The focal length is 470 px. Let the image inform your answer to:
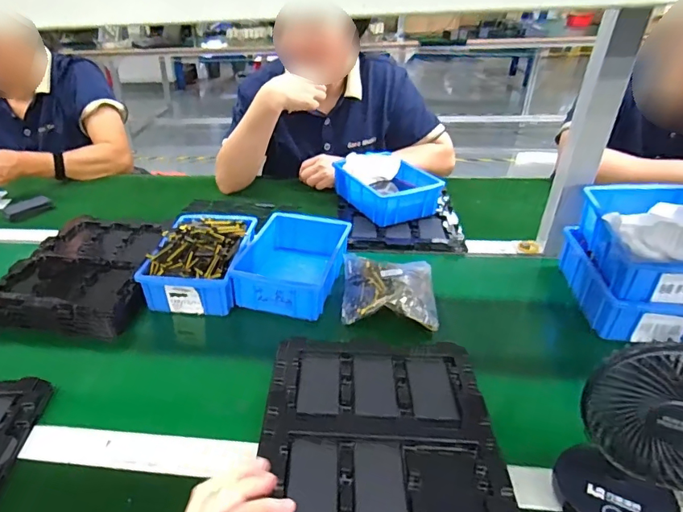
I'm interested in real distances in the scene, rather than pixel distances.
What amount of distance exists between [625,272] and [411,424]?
0.33 m

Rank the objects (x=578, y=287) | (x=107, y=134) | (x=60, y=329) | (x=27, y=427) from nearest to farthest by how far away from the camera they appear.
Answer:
1. (x=27, y=427)
2. (x=60, y=329)
3. (x=578, y=287)
4. (x=107, y=134)

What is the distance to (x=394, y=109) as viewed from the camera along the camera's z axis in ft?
3.57

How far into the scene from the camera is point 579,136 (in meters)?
0.72

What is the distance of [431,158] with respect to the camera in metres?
1.10

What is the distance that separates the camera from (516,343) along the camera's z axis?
876mm

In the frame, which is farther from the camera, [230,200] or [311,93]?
[230,200]

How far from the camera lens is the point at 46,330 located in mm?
594

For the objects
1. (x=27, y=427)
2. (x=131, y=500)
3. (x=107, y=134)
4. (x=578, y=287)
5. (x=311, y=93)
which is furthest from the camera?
(x=107, y=134)

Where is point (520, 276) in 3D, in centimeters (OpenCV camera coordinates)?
(30.0, 3.7, 84.3)

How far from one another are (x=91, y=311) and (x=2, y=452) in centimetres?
22.2

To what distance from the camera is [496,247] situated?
85.6 cm

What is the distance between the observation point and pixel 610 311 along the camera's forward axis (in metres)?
0.61

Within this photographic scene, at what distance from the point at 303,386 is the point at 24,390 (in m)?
0.32

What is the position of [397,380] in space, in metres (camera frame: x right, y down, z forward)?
(0.059, 0.137, 0.515)

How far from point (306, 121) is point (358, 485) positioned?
0.83 metres

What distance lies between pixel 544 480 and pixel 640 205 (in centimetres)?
46.0

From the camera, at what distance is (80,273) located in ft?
2.24

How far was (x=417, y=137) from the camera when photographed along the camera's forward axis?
1.10 m

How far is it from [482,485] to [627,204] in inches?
20.22

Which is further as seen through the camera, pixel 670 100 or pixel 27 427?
pixel 670 100

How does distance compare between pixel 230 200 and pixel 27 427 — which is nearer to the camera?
pixel 27 427

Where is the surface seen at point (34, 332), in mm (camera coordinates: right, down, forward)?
(-424, 104, 594)
